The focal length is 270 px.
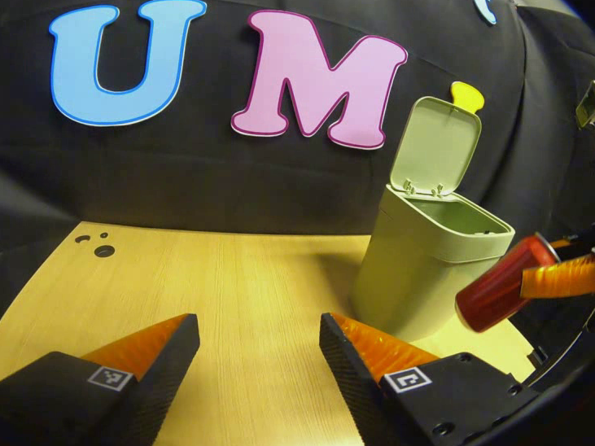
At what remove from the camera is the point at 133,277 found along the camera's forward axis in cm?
46.3

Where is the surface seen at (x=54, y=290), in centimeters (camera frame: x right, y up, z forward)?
(-48.2, -17.4, 34.3)

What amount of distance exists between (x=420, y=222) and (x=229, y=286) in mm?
392

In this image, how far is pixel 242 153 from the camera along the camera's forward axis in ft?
1.720

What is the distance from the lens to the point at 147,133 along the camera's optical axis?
43.8 cm

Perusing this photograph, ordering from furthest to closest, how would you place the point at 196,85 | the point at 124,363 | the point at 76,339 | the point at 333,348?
the point at 196,85, the point at 76,339, the point at 333,348, the point at 124,363

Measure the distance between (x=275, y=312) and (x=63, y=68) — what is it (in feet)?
2.307

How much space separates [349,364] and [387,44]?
2.071 ft

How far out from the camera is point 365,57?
1.434ft

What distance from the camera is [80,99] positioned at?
0.317m

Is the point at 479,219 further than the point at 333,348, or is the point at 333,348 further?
the point at 479,219

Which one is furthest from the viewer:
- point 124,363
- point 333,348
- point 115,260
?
point 115,260

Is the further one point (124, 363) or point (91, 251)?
point (91, 251)

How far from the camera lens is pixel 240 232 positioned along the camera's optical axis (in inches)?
26.86

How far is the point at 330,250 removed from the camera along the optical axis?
28.95 inches

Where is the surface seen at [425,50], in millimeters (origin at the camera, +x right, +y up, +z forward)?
(334, 452, 442)

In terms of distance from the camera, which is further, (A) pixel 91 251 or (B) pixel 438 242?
(A) pixel 91 251

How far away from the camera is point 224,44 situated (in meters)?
0.360

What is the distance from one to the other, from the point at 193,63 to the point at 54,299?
595mm

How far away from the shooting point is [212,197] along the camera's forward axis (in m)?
0.584

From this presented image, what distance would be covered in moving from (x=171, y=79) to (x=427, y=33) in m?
0.607

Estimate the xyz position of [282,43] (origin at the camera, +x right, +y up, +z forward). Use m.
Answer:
(-0.013, 0.383, 0.384)

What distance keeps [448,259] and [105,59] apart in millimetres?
678
